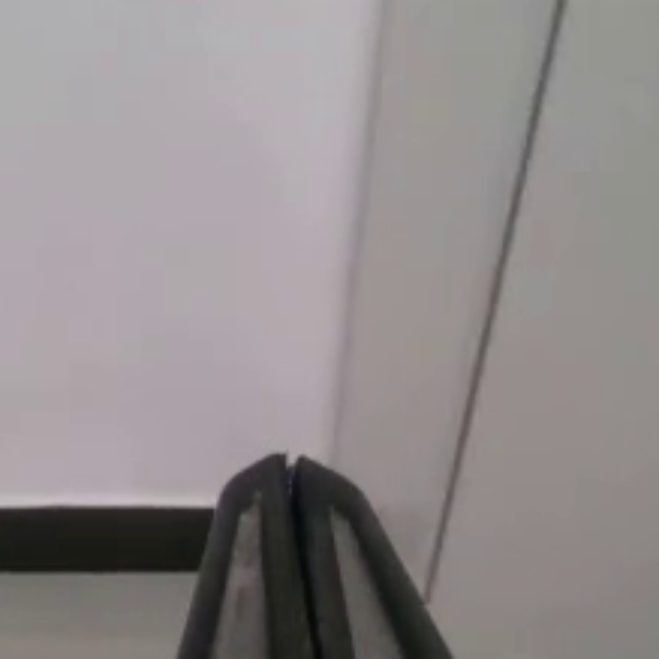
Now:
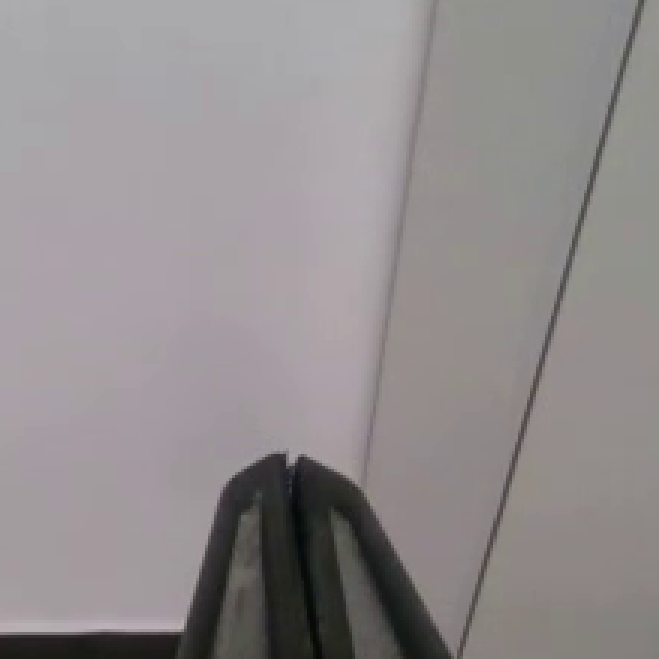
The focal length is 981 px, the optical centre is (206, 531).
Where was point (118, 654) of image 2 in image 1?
[75, 533]
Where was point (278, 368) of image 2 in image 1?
[245, 163]
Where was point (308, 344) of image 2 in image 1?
[279, 131]
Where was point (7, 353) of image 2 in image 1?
out of view
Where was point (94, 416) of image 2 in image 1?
[35, 227]
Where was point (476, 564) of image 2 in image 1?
[481, 291]
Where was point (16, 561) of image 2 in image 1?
out of view
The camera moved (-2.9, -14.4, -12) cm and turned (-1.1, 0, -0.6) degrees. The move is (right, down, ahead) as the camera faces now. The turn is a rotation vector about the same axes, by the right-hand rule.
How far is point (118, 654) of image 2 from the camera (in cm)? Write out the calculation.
In image 1: (75, 533)
Lens distortion: small
Corrected for the turn = (75, 533) rotated by (1.1, 0, 0.6) degrees = (75, 513)
Disparity in y = 513 - 654 = -141 px
Pixels from centre = 513 - 531 = -18 px
Depth = (focal length * move down - pixels from centre * move ahead) / disparity = (981 * (-14.4) - (-18) * (-12)) / (-141) = (-14126.4 - 216) / (-141) = -14342.4 / (-141) = 101.7 cm
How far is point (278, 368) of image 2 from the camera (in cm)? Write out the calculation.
In image 1: (245, 163)
Lens distortion: small
Corrected for the turn = (245, 163) rotated by (1.1, 0, 0.6) degrees = (249, 142)
Disparity in y = 142 - 368 = -226 px
Pixels from centre = 142 - 531 = -389 px
Depth = (focal length * move down - pixels from centre * move ahead) / disparity = (981 * (-14.4) - (-389) * (-12)) / (-226) = (-14126.4 - 4668) / (-226) = -18794.4 / (-226) = 83.2 cm
